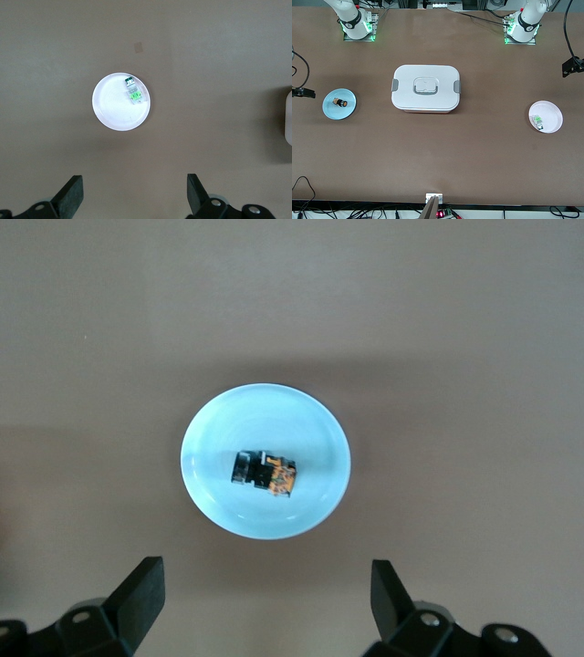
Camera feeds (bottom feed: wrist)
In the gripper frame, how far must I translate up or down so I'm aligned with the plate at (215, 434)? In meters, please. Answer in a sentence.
Nudge it 0.040 m up.
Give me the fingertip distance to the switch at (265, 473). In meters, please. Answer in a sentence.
The fingertips are 0.211 m from the switch at (265, 473).
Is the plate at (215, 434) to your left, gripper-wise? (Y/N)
Y.
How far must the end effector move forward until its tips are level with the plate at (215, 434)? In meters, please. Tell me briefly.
About 0.230 m, forward only.
